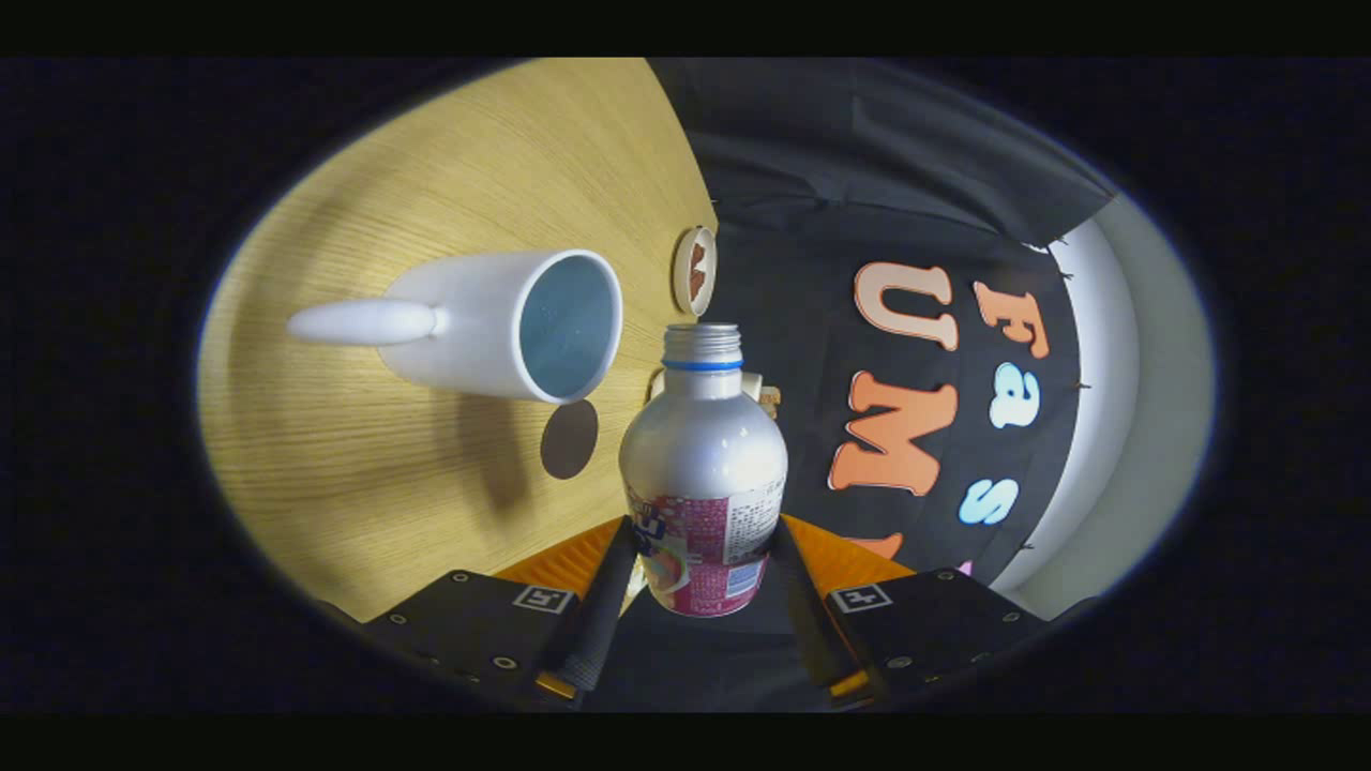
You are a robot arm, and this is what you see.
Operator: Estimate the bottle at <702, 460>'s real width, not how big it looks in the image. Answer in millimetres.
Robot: ~59 mm
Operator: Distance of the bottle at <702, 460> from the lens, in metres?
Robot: ~0.105 m
